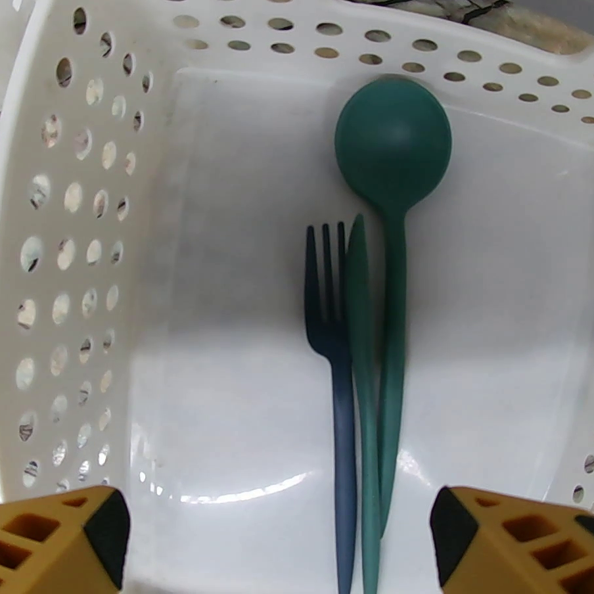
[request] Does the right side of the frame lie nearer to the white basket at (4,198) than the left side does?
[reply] no
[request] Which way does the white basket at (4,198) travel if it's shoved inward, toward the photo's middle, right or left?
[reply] right
